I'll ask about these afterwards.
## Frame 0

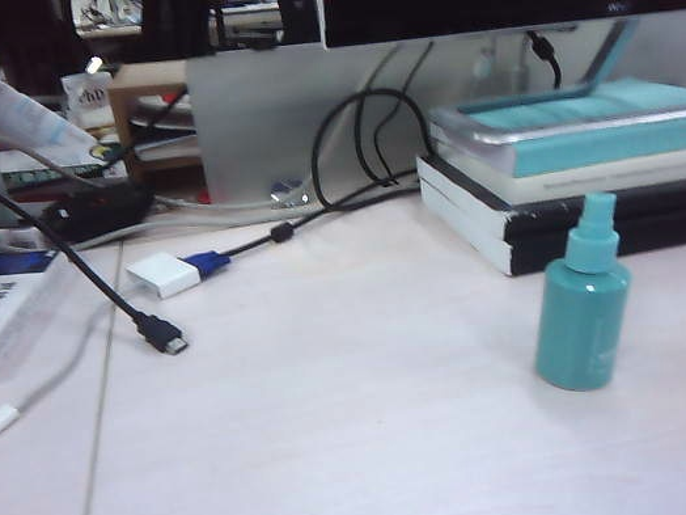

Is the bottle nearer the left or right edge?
right
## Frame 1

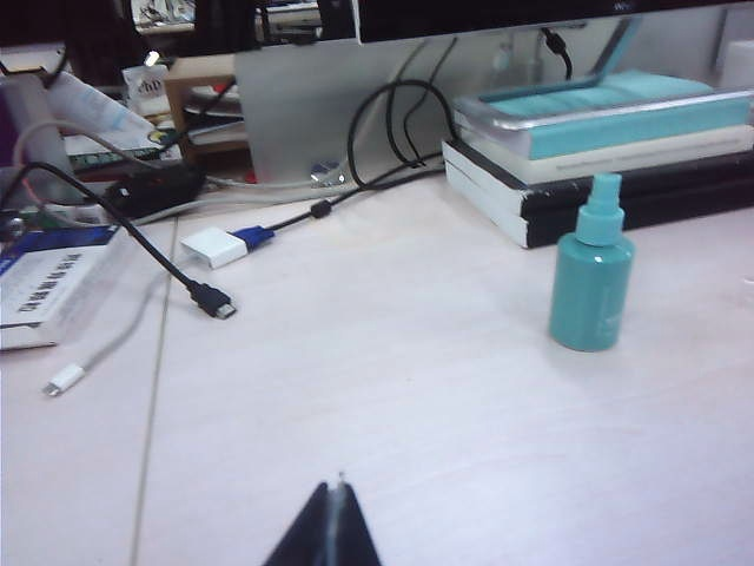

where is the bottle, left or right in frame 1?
right
